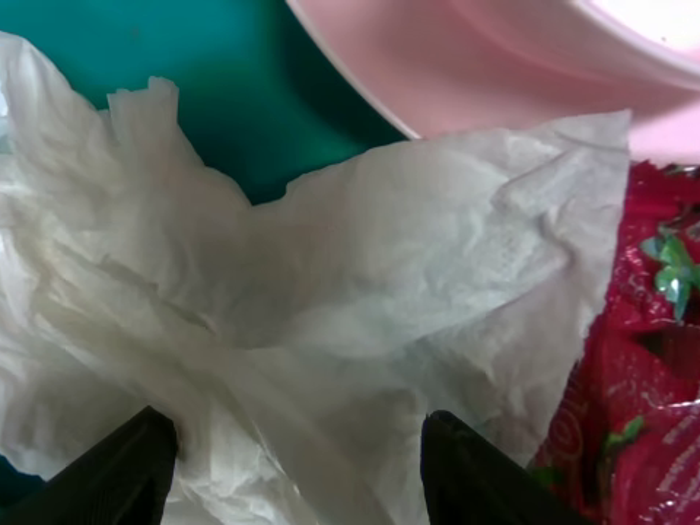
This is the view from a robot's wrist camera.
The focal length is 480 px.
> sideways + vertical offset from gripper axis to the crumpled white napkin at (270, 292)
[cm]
0.5 cm left, then 2.8 cm up
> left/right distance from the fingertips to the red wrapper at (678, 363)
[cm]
5.8 cm right
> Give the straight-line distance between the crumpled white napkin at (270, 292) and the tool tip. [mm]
Approximately 30 mm
